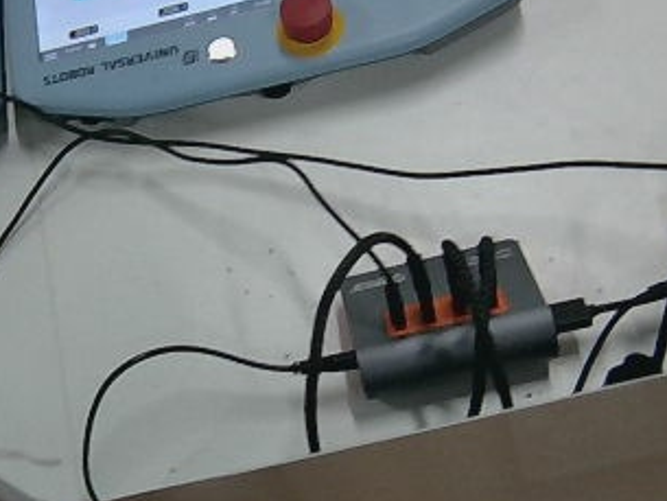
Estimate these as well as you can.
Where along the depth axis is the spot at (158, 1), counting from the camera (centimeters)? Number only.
58.0
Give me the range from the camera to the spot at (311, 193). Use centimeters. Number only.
55.0
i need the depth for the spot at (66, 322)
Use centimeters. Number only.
52.2
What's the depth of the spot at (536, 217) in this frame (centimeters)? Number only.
53.8
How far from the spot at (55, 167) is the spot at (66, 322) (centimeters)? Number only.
9.9
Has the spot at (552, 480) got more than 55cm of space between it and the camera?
No
